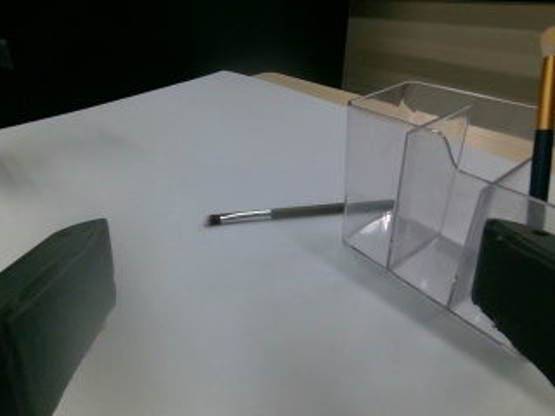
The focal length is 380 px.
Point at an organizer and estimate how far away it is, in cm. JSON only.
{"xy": [437, 155], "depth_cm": 17.6}
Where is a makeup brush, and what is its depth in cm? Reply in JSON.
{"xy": [554, 39], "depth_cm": 17.7}
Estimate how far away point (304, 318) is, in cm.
21.5
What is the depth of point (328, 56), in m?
1.377
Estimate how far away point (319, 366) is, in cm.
18.9
